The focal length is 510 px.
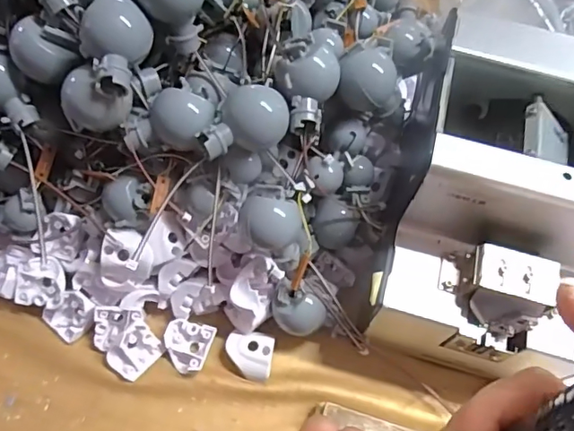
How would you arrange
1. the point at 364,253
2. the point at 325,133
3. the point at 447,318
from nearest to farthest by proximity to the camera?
the point at 447,318
the point at 325,133
the point at 364,253

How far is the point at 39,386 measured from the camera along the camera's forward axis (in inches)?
13.15

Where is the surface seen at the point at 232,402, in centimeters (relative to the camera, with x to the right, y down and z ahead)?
(-3.5, 12.2, 33.5)

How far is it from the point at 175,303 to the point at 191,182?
3.35 inches

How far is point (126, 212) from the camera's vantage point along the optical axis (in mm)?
317

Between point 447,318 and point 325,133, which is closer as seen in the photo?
point 447,318

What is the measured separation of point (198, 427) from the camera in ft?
1.071

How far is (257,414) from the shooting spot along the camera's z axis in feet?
1.094

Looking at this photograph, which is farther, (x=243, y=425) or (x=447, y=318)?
(x=243, y=425)

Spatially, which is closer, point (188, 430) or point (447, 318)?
point (447, 318)

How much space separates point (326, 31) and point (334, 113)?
52mm

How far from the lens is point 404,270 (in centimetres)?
30.3

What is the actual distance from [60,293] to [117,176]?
90mm

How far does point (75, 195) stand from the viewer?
0.335m

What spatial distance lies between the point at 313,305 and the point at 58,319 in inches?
6.81

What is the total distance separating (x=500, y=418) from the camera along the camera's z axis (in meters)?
0.177

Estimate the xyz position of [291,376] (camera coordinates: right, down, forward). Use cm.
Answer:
(0.3, 10.8, 34.5)

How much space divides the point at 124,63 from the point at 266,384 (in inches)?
8.55

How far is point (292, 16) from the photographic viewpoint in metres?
0.324

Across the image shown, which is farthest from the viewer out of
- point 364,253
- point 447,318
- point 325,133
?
point 364,253

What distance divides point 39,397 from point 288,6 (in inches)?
11.62

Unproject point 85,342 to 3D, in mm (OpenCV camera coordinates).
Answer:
(-135, 85, 345)

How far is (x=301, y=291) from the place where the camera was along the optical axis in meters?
0.325
